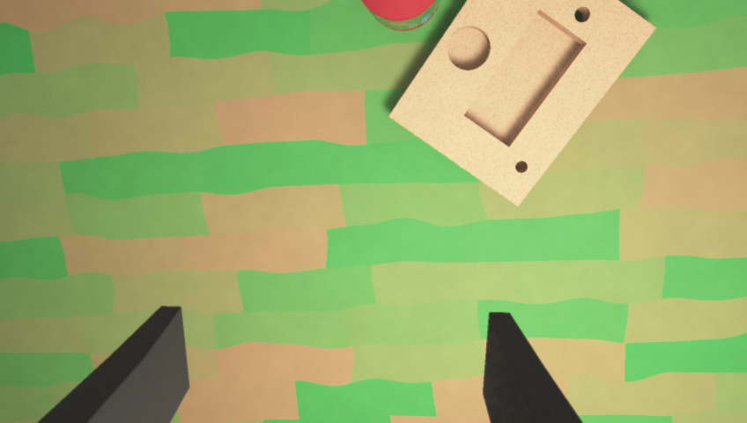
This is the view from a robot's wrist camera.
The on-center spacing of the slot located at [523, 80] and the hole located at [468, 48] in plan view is 5.3 cm.
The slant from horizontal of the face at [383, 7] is 55°.
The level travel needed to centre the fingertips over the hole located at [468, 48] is 9.7 cm.
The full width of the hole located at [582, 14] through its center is 1.2 cm.
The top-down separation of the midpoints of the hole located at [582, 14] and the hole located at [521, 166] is 13.0 cm.
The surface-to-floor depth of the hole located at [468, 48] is 1.7 cm.
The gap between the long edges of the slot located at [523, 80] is 4.7 cm.
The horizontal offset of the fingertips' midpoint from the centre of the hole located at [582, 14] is 17.7 cm.
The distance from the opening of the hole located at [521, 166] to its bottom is 1.9 cm.
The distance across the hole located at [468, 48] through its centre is 3.5 cm.
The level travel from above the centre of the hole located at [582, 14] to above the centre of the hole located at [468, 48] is 9.2 cm.
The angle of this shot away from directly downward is 14°.
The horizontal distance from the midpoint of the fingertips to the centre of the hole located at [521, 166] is 10.0 cm.
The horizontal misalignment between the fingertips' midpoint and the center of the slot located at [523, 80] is 11.3 cm.
